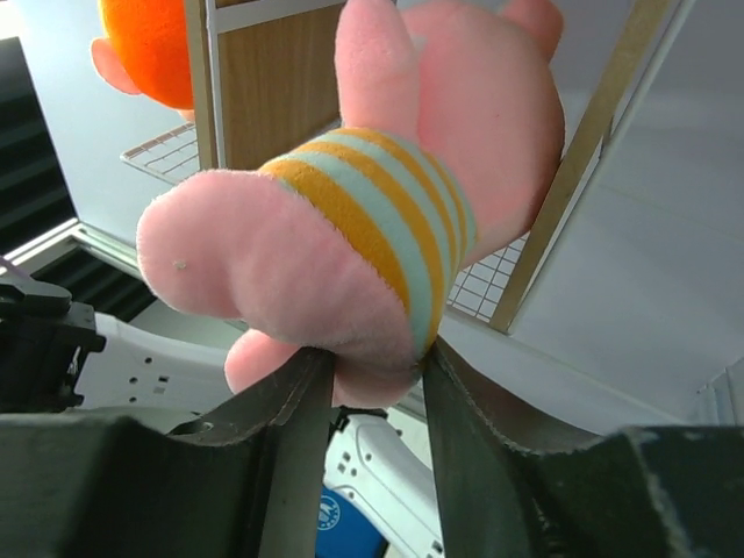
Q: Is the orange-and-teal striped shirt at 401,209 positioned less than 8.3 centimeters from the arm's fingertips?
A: Yes.
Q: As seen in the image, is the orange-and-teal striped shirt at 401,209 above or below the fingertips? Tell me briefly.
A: In the image, the orange-and-teal striped shirt at 401,209 is above the fingertips.
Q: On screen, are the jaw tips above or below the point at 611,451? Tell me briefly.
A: The jaw tips appear above the point at 611,451 in the picture.
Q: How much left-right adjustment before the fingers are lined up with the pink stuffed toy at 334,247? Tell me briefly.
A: About 0.9 centimeters to the left, I think.
